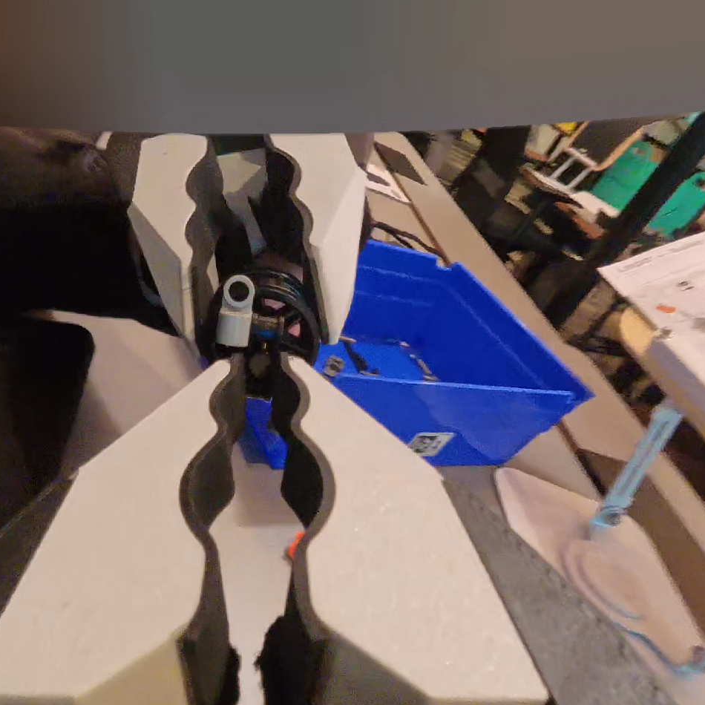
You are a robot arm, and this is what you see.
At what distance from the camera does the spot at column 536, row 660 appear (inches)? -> 2.7 in
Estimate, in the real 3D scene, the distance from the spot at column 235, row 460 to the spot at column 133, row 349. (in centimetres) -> 12.9 cm
